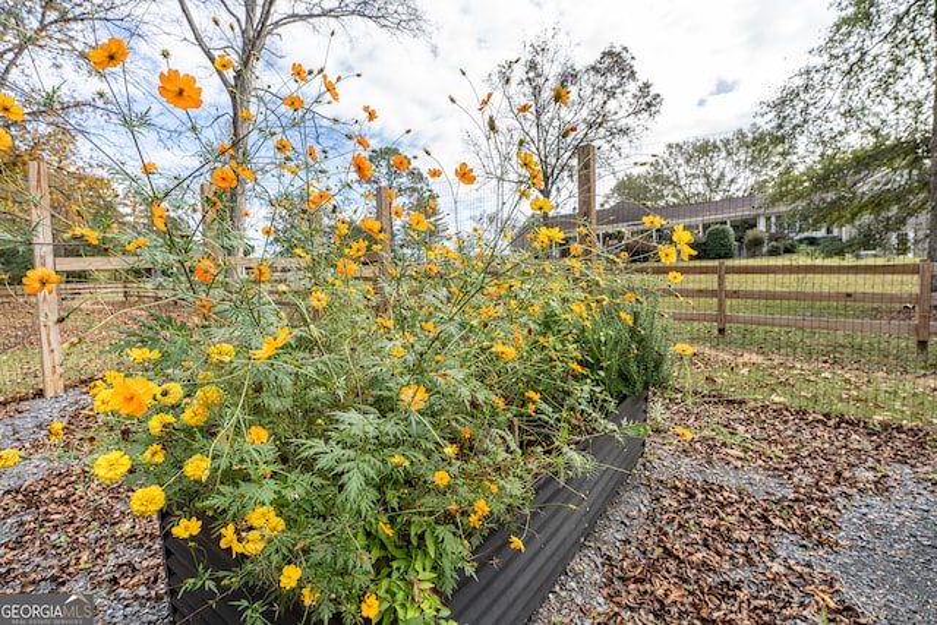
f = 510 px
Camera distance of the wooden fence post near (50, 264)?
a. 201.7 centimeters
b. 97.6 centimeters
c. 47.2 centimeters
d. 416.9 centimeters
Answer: d
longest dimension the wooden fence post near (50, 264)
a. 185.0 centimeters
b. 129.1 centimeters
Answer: a
